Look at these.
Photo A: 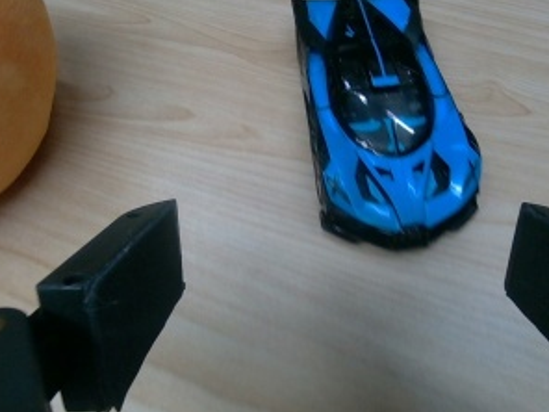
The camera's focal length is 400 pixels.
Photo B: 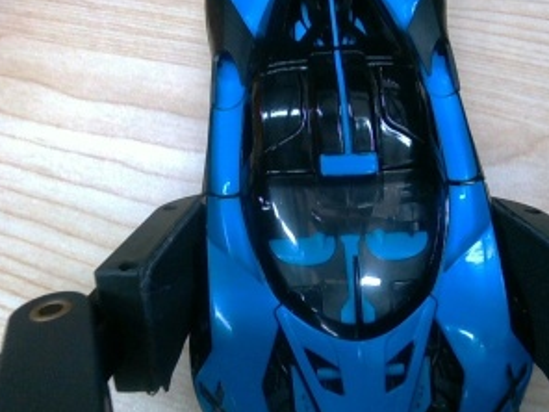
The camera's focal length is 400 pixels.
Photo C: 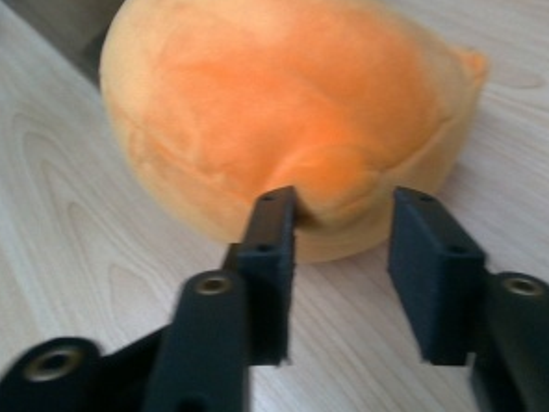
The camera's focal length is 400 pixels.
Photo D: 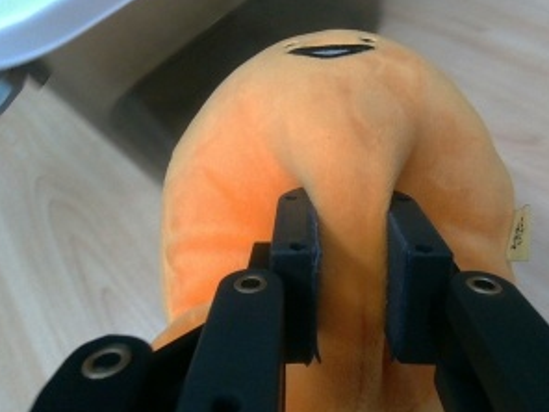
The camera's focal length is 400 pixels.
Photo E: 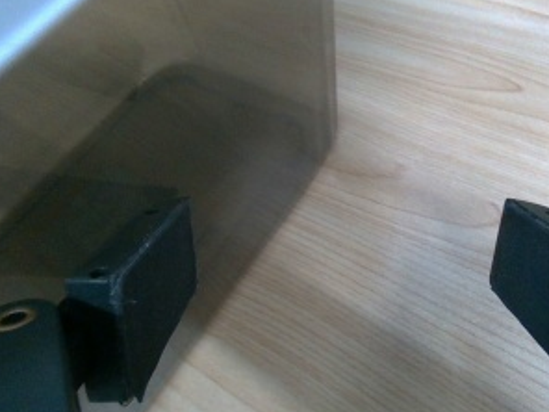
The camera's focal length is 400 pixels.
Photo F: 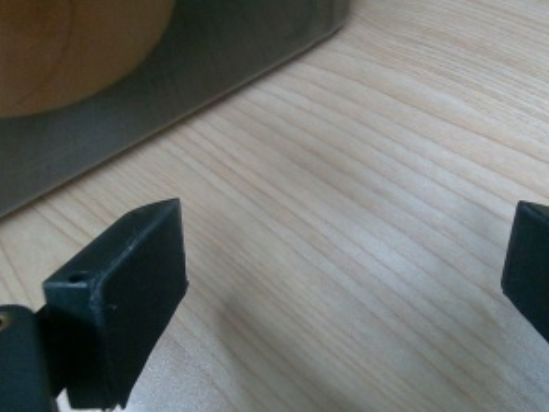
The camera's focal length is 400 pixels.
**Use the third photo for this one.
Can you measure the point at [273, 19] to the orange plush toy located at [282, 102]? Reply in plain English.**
distance from the point at [273, 19] to the orange plush toy located at [282, 102] is roughly 2.8 cm

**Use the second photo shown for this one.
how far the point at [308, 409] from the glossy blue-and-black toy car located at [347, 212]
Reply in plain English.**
Straight-line distance, the point at [308, 409] to the glossy blue-and-black toy car located at [347, 212]: 3.6 cm.

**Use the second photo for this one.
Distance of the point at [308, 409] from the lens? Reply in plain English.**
Relative to the camera, the point at [308, 409] sits at a depth of 7.0 cm.

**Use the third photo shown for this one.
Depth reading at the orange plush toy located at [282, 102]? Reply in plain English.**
The camera's distance to the orange plush toy located at [282, 102] comes out to 13.0 cm.

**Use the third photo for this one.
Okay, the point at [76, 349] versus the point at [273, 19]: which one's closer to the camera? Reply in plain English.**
Comparing how far the point at [76, 349] and the point at [273, 19] are from the camera, the nearer is the point at [76, 349].

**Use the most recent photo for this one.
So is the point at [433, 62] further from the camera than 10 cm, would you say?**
Yes.

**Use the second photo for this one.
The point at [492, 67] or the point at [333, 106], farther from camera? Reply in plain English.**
Of the point at [492, 67] and the point at [333, 106], the more remote from the camera is the point at [492, 67].

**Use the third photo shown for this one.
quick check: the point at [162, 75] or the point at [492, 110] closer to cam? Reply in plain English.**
Between the point at [492, 110] and the point at [162, 75], the nearer to the camera turns out to be the point at [162, 75].

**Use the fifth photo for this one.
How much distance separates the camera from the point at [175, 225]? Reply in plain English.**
The z-distance from the camera to the point at [175, 225] is 8.8 cm.

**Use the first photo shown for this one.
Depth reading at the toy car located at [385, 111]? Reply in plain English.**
From the lens, the toy car located at [385, 111] is about 17.1 cm away.

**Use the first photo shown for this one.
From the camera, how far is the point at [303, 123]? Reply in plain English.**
The z-distance from the camera to the point at [303, 123] is 20.4 cm.

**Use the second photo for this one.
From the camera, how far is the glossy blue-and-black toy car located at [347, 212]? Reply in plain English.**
The glossy blue-and-black toy car located at [347, 212] lies at roughly 7.8 cm from the camera.

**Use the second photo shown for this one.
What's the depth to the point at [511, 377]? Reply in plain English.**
The camera depth at the point at [511, 377] is 6.8 cm.

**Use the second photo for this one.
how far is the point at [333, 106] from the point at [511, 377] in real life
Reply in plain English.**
The distance from the point at [511, 377] to the point at [333, 106] is 6.0 cm.

